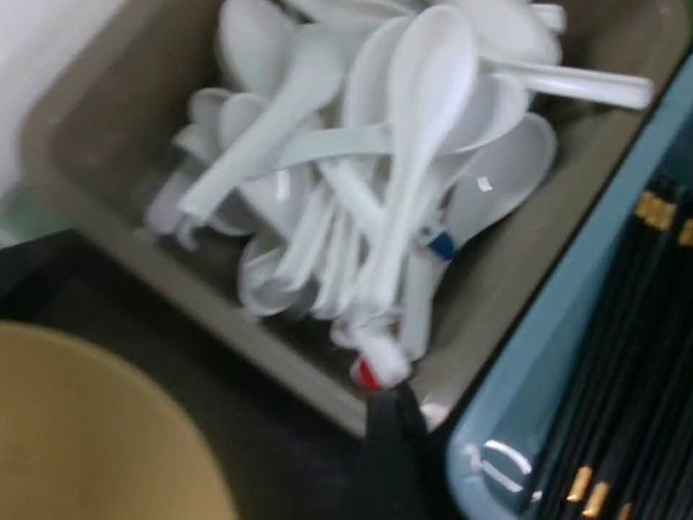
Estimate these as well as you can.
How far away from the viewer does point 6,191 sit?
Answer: 0.343 meters
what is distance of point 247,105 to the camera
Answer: 0.321 meters
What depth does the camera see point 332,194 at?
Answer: 0.321 meters
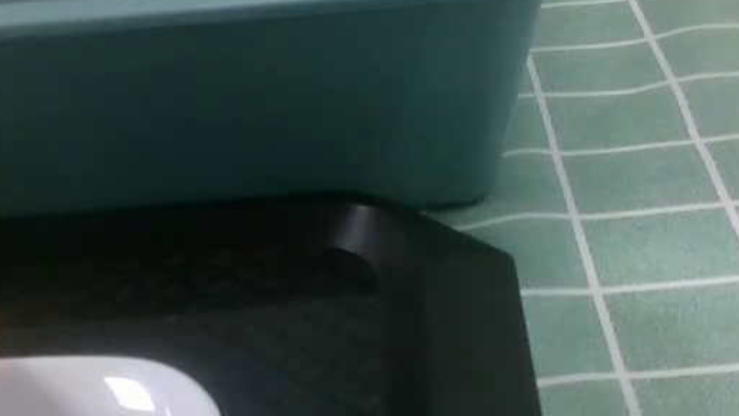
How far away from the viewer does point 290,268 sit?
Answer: 0.396 meters
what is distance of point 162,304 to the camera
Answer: 0.387 meters
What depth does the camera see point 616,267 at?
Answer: 0.391 meters
